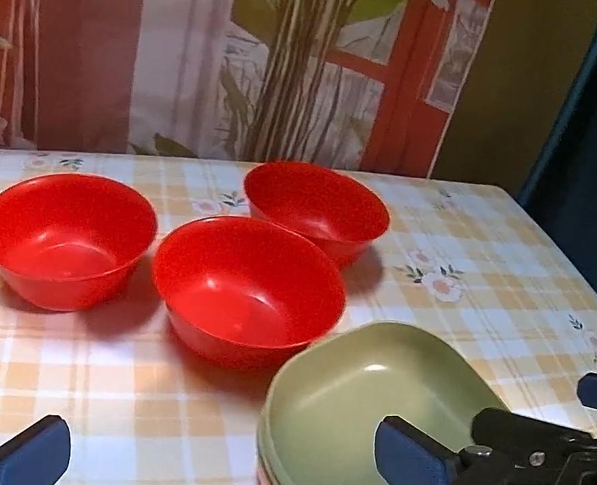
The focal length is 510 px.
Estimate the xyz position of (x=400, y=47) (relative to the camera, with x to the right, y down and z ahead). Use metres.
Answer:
(0.114, -0.210, 0.512)

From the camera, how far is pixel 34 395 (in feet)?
0.724

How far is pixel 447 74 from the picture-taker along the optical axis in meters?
0.543

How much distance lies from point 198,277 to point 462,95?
1.371ft

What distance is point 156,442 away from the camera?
0.223 meters

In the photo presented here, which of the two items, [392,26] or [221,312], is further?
[392,26]

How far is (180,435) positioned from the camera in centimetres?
23.0

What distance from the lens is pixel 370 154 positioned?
1.915 feet

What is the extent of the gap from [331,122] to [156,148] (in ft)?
0.637

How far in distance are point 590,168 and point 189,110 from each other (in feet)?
1.595

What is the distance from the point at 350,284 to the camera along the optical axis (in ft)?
1.212

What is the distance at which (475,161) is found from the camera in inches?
25.83

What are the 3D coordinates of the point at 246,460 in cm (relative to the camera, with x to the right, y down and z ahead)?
(-2.3, 10.5, 23.0)

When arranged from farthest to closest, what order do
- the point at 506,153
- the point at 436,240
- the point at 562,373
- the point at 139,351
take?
the point at 506,153, the point at 436,240, the point at 562,373, the point at 139,351

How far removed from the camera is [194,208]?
396 mm

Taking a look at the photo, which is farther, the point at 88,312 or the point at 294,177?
the point at 294,177

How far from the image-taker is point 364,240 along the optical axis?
1.218 ft

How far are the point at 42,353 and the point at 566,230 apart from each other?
1.934 feet

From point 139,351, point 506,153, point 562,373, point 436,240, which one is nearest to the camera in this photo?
point 139,351

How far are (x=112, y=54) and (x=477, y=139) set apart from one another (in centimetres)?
45.3

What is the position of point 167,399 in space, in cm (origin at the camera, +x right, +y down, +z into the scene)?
(-6.6, 8.0, 24.5)

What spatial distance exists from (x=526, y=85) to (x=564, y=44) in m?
0.089

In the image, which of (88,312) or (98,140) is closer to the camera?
(88,312)
